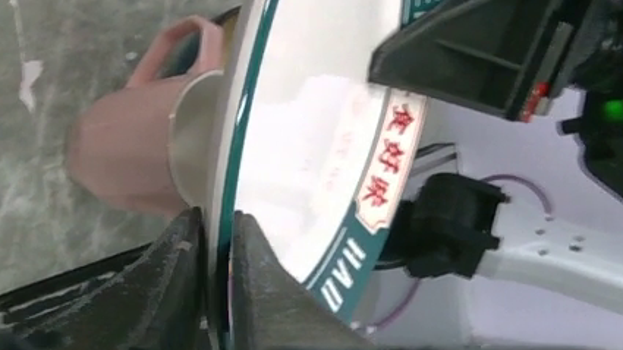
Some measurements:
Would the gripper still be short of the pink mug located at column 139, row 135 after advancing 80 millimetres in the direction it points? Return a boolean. true
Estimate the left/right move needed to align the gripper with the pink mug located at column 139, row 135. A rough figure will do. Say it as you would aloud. left by fifty-one millimetres
